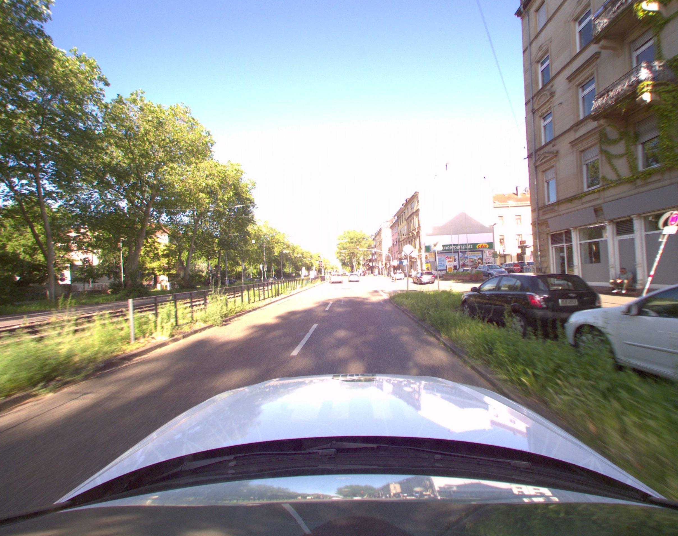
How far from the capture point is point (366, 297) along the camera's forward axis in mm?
16084

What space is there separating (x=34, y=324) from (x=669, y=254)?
950 inches

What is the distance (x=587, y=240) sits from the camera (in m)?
16.1

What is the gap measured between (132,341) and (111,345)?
0.53 metres

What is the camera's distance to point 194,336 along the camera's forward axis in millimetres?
6843

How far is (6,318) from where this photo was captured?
15140 millimetres

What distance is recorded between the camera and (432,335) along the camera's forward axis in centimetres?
615

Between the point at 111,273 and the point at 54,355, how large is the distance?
72.2 metres

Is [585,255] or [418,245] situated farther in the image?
[418,245]

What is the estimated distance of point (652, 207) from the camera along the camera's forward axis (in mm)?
10091

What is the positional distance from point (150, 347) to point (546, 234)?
771 inches

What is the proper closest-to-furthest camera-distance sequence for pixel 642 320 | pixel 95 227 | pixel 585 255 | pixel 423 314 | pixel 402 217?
1. pixel 642 320
2. pixel 423 314
3. pixel 585 255
4. pixel 95 227
5. pixel 402 217

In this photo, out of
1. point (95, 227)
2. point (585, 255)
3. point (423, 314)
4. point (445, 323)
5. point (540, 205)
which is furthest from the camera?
point (95, 227)

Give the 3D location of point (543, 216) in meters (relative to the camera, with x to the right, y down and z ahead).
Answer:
(12.42, -3.05, 15.94)

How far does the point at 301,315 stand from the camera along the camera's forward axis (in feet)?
31.5

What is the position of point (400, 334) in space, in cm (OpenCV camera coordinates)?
(148, 157, 645)

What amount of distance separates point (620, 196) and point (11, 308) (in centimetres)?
3274

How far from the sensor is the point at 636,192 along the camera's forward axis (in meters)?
10.7

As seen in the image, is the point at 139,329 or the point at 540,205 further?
the point at 540,205

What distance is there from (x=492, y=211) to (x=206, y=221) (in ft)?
148

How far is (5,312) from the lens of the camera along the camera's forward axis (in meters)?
16.5

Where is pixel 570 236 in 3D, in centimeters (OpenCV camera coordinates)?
(1278, -173, 1445)

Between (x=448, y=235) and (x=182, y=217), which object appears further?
(x=182, y=217)
